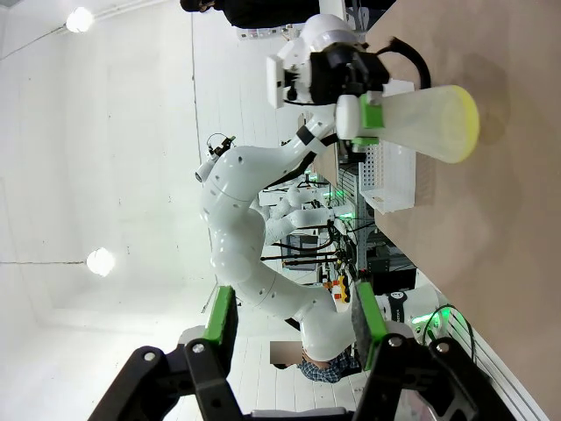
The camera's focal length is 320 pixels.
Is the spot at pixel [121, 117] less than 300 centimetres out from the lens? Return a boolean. False
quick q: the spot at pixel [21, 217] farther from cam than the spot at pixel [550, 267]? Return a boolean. True
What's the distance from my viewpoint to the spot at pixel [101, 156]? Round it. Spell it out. Four hundred twenty-four centimetres
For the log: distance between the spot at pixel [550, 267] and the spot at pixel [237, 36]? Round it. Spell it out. Four hundred sixty-eight centimetres
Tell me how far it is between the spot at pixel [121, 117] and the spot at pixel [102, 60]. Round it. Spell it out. One hundred centimetres
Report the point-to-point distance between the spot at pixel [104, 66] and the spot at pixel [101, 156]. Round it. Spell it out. One hundred forty centimetres
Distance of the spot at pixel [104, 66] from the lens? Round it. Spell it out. Three hundred ninety-two centimetres
